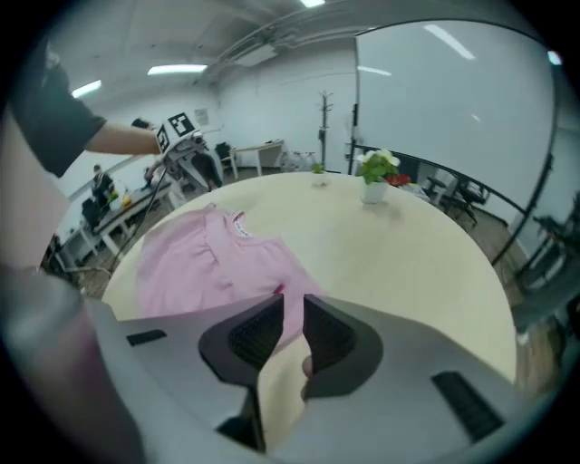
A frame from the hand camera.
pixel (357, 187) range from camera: 464 millimetres
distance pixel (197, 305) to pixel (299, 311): 139 millimetres
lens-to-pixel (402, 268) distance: 188 millimetres
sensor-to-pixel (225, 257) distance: 226 millimetres
